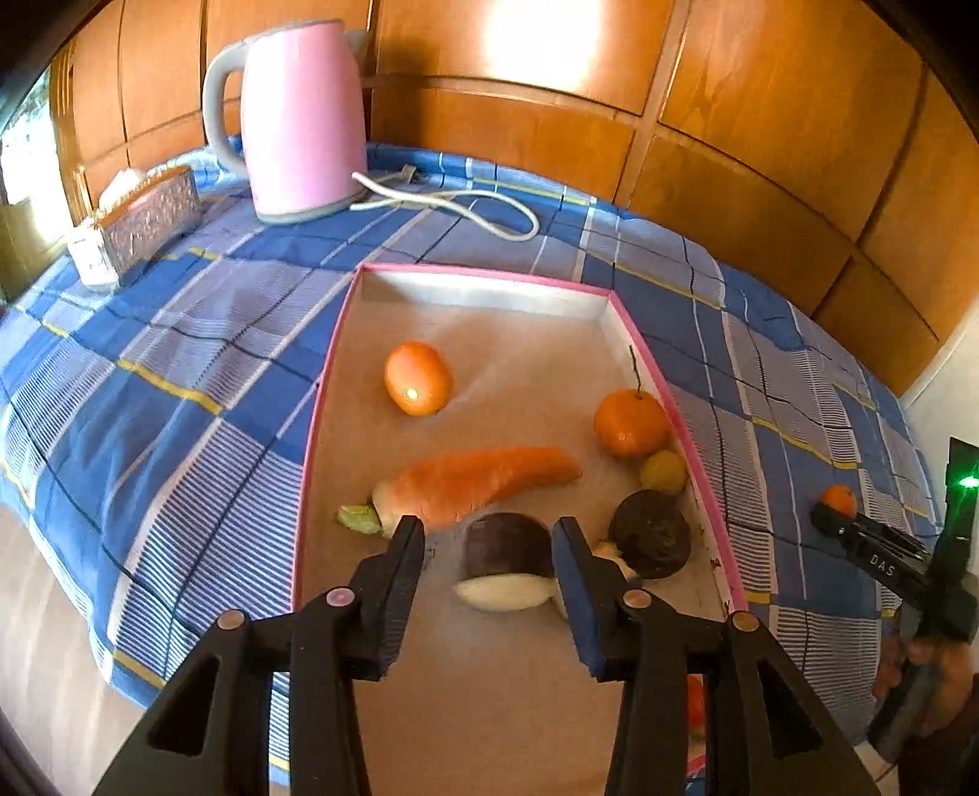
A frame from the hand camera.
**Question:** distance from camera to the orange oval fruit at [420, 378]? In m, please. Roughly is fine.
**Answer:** Around 0.18 m.

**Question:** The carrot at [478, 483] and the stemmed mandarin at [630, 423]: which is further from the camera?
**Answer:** The stemmed mandarin.

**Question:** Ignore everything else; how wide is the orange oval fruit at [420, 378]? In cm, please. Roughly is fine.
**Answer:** Around 3 cm.

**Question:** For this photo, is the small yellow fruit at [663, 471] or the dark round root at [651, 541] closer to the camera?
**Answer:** The dark round root.

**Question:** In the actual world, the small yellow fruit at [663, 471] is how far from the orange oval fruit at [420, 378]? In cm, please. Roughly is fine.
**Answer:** Around 13 cm.

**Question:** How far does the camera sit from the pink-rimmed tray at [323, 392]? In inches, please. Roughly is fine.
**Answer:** Around 6 in.

